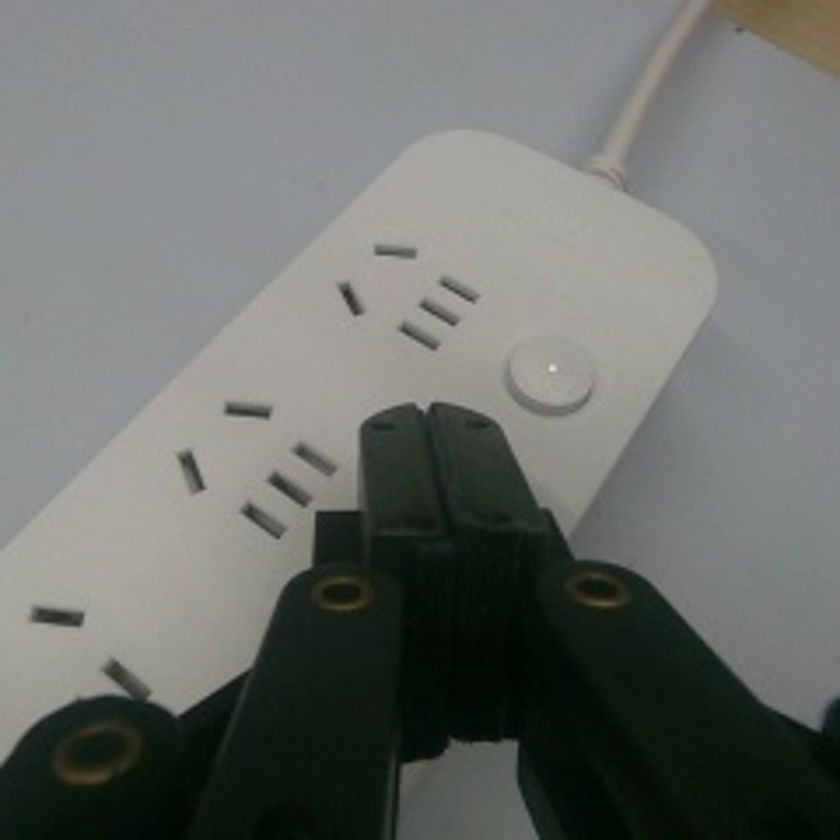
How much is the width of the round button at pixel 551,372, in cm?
about 1.4 centimeters
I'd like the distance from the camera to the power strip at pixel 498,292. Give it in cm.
about 13.6 centimeters
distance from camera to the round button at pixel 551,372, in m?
about 0.126 meters
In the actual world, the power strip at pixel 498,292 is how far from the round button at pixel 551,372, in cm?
about 1.9 centimeters
